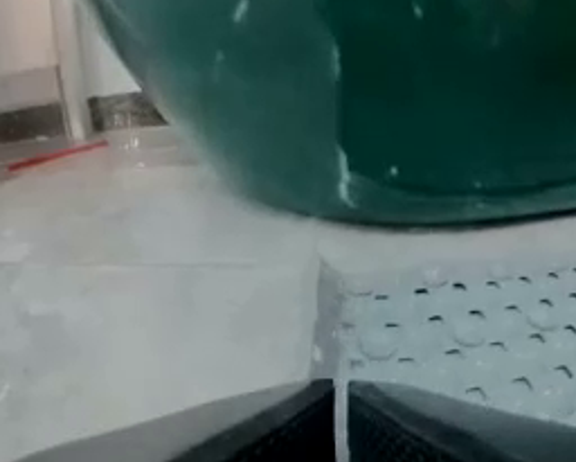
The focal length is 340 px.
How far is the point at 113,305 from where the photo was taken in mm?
245

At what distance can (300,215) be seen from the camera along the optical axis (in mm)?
349

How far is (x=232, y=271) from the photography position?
10.75 inches

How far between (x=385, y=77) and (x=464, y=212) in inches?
5.93

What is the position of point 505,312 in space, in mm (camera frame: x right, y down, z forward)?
(143, 56, 196)

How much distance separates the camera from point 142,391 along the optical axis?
179mm

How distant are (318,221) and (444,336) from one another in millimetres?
175

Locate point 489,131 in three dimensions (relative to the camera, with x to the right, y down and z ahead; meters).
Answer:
(0.162, -0.081, 0.240)

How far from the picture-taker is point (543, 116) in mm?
230

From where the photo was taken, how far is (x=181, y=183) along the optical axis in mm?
463

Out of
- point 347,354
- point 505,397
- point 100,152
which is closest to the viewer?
point 505,397

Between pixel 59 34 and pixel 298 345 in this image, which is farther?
pixel 59 34

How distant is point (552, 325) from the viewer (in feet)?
0.582

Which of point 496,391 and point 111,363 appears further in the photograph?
point 111,363

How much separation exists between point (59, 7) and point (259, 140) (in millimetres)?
782

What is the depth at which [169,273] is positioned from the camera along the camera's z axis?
0.903ft

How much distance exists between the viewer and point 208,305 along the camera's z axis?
239 millimetres

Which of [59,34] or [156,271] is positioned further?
[59,34]

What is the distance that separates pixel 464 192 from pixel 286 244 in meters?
0.166

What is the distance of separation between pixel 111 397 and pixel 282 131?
0.706ft

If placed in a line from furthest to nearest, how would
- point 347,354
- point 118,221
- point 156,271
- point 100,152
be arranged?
point 100,152
point 118,221
point 156,271
point 347,354

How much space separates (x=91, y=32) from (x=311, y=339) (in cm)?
94.0

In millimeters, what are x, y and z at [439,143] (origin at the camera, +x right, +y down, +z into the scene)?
(120, -70, 248)
